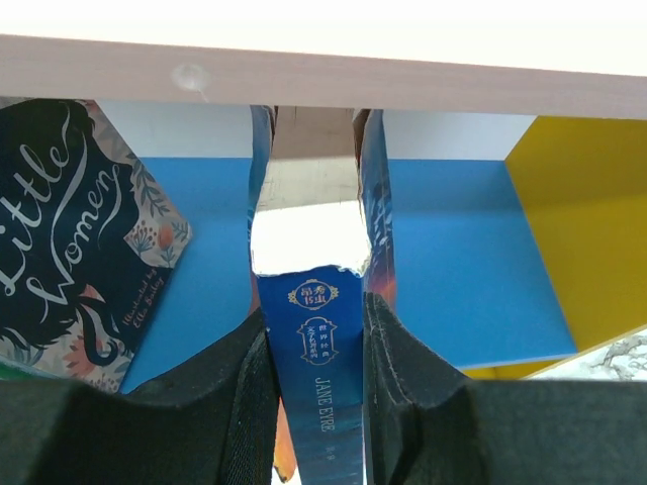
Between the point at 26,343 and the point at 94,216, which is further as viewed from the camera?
the point at 94,216

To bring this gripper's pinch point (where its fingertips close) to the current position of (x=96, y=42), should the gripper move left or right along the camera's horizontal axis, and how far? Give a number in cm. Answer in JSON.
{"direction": "left", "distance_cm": 3.4}

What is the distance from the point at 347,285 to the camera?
3.95 inches

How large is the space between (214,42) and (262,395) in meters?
0.07

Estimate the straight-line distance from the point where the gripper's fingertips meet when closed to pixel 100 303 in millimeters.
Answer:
172

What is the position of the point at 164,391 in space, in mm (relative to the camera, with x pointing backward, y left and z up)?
(-70, 25, -24)

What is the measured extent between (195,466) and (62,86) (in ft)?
0.20

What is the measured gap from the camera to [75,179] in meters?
0.23

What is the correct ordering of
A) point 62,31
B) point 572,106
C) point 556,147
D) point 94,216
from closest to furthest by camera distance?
point 62,31 → point 572,106 → point 94,216 → point 556,147

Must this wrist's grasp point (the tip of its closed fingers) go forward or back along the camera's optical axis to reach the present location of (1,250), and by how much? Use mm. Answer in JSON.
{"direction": "forward", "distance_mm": 52}

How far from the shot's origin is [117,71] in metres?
0.07

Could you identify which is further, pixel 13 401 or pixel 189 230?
pixel 189 230

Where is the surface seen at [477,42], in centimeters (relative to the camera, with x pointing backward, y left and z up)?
(-8.1, -2.9, 3.7)

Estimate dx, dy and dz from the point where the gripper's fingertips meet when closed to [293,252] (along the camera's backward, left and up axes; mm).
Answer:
(50, 7, 18)

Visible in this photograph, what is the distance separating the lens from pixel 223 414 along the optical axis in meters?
0.07

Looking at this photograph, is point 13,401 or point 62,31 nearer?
point 13,401

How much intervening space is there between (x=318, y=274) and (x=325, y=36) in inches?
1.88

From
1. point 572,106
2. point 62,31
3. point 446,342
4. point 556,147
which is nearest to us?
point 62,31

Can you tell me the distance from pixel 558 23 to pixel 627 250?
0.884ft

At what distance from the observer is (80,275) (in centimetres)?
24.5

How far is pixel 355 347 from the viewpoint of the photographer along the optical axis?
11.5 cm

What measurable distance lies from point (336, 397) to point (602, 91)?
10.2cm

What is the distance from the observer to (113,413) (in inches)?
1.63

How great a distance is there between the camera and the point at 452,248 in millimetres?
378

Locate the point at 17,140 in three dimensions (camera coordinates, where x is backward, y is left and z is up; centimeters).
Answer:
(-20.3, 13.7, 4.6)

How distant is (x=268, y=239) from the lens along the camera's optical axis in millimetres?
101

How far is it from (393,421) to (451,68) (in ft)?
0.20
